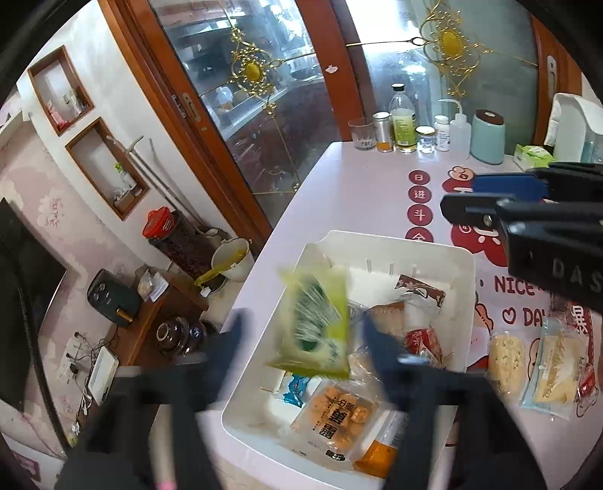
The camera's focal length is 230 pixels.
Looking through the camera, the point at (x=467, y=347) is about 18.2 cm away.
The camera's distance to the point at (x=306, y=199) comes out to 54.9 cm.
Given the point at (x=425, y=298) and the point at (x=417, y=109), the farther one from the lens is the point at (x=417, y=109).
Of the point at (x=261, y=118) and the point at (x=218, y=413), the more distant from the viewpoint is the point at (x=261, y=118).
